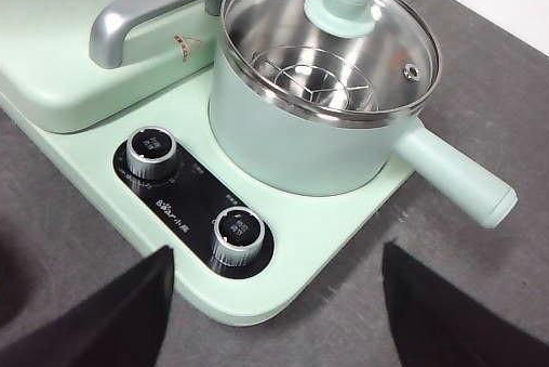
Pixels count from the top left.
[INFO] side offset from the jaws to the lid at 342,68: 5.0cm to the right.
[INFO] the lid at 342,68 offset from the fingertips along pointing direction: 27.3cm.
